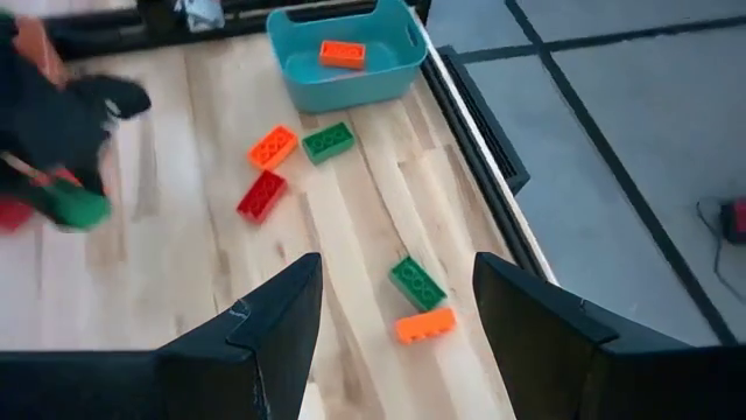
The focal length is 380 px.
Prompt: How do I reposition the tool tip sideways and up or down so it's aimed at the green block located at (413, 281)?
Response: right: 36 mm, down: 177 mm

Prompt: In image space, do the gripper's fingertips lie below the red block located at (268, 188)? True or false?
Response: true

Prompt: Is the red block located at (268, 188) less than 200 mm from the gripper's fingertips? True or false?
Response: false

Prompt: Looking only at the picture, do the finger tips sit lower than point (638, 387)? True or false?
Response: false

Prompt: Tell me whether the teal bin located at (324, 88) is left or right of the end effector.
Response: left

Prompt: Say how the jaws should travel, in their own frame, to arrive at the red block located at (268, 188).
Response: left: 138 mm, down: 87 mm, forward: 349 mm

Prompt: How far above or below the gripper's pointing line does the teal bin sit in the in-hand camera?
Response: up: 27 mm

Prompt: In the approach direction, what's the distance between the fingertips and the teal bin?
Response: ~417 mm

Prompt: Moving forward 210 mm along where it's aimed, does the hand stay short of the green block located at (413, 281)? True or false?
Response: true

